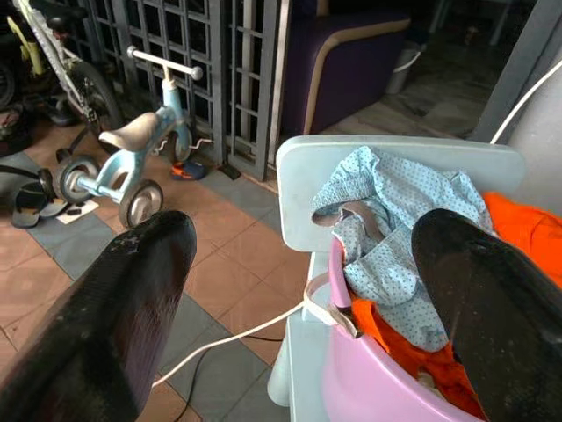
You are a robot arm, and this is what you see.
**The surface at (537, 297) vs the surface at (398, 303): is the first one farther from the camera?**
No.

**Please tell me the depth of the surface at (272, 38) as seen from the camera.**
1110 millimeters.

**Seen from the camera, which is farther off, the surface at (334, 278) or the surface at (341, 168)?**
The surface at (341, 168).

**Which is nearer in depth, the surface at (268, 17) or the surface at (266, 372)?**
The surface at (266, 372).

**Distance from the surface at (334, 278) to the surface at (268, 17)?**
977 millimeters.

**Tell me the distance between the surface at (398, 303) and the surface at (272, 38).**
987 millimeters.

